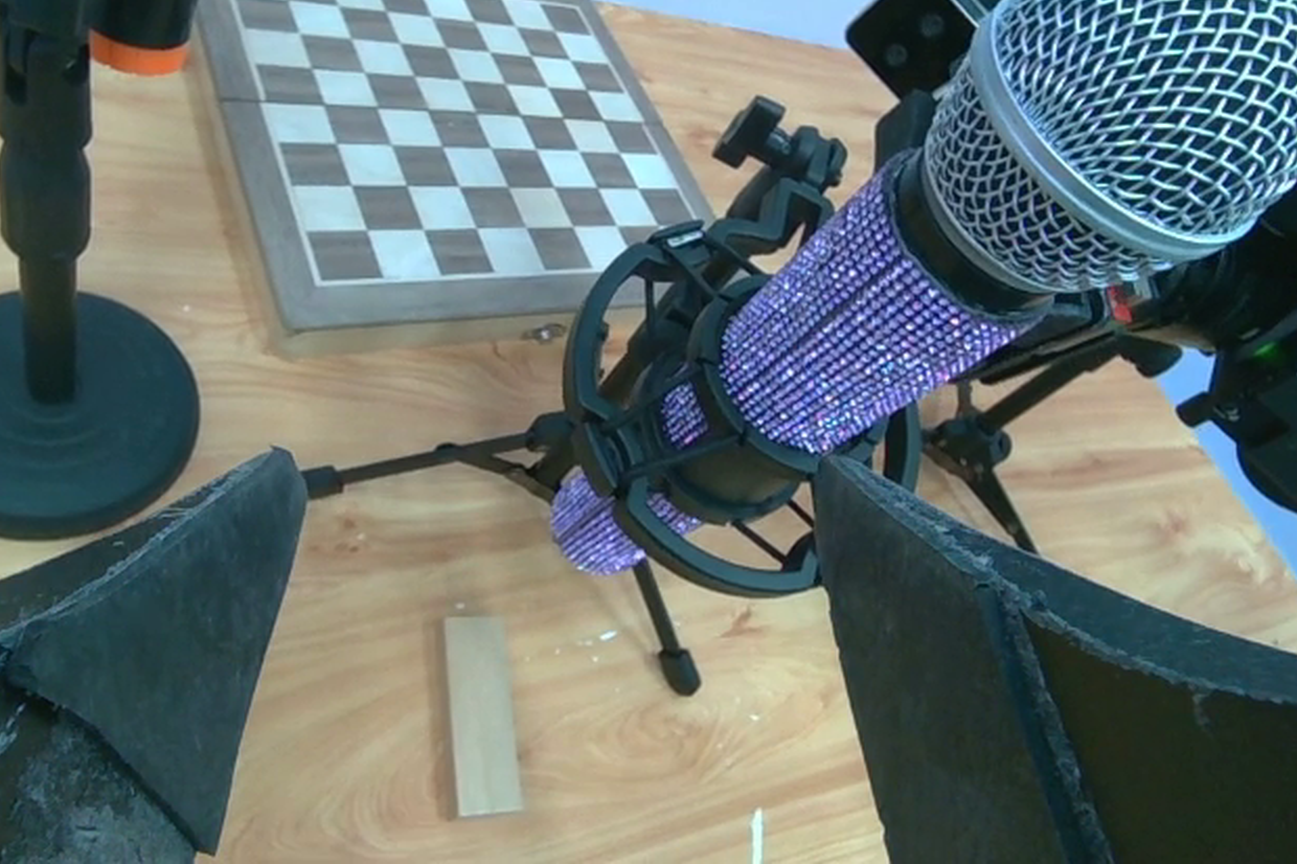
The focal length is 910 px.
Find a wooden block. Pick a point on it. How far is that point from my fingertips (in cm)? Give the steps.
Where the fingertips would meet: at (553, 476), depth ≈ 14.9 cm
Wooden block: at (482, 701), depth ≈ 35.6 cm
Forward = object depth - fingertip depth = 35.6 - 14.9 = 20.7 cm
Right of the fingertips ≈ -3.0 cm
Down from the fingertips ≈ 11.3 cm
Distance = √(forward² + right² + down²) = √(20.7² + (-3.0)² + 11.3²) = 23.8 cm
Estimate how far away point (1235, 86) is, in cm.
13.3
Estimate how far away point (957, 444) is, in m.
0.54
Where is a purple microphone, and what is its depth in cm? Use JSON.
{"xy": [1141, 99], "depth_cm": 13.9}
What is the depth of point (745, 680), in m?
0.42
